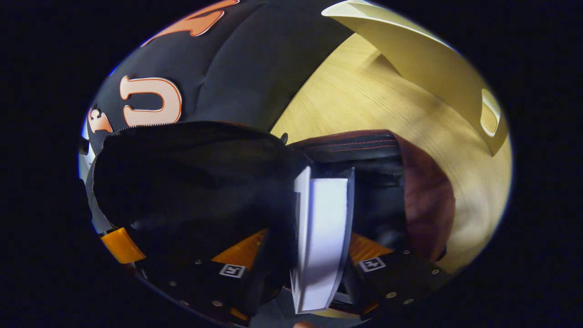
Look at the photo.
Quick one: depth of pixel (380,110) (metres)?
0.206 m
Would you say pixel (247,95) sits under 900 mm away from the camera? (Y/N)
Y
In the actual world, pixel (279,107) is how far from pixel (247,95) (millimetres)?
137 mm
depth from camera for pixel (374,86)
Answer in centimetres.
21.4 cm
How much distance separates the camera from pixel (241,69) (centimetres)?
31.0 cm
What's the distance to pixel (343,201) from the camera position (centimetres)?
8.6 cm
